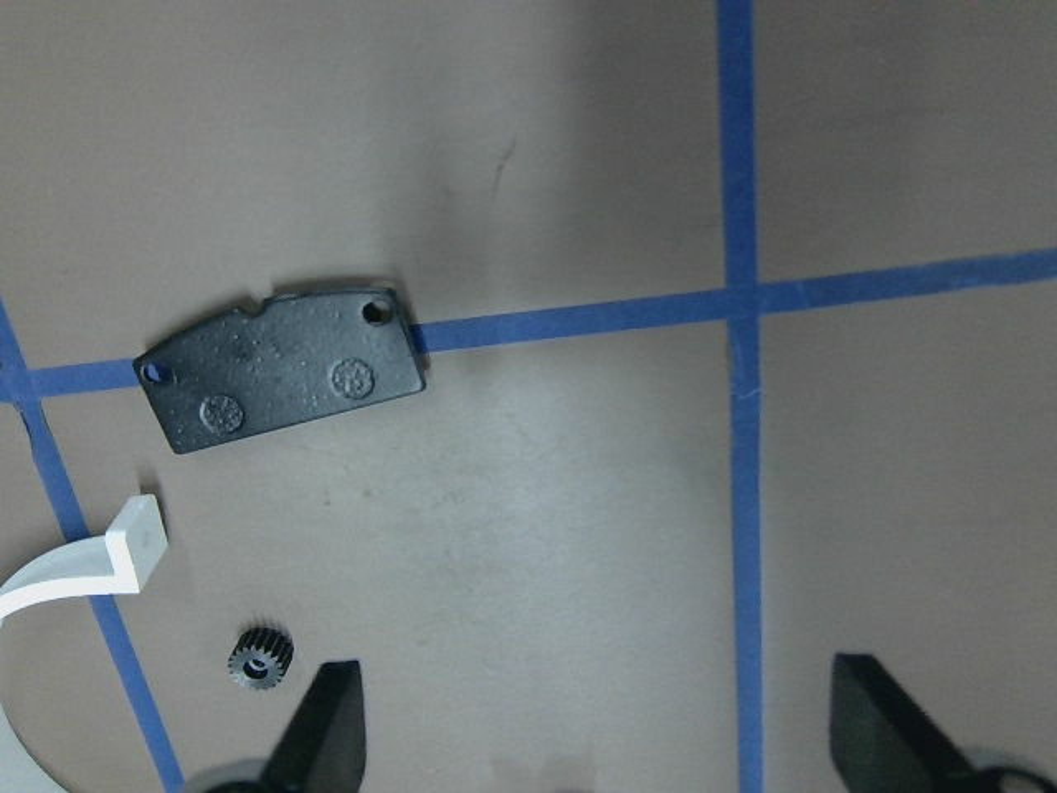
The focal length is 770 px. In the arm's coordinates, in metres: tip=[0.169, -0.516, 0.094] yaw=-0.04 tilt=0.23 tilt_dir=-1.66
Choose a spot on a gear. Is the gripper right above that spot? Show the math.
Gear: at (258, 661)
Spot straight below the gripper: (573, 459)
Gap right in the image ~ -0.120 m
Gap up in the image ~ -0.082 m
Image right, in the arm's axes = (cos(yaw), sin(yaw)) = (cos(-0.04), sin(-0.04)) = (0.999, -0.040)
Image up, in the arm's axes = (-sin(yaw), cos(yaw)) = (0.040, 0.999)
Move = gap right * image right + gap up * image up = -0.120 * (0.999, -0.040) + (-0.082) * (0.040, 0.999) = (-0.123, -0.077) m
New position = tip + move = (0.169, -0.516) + (-0.123, -0.077) = (0.046, -0.593) m
Distance to move = sqrt((-0.123)**2 + (-0.077)**2) = 0.145 m
Lined up (within 0.02 m)? 0.145 >= 0.02, so no
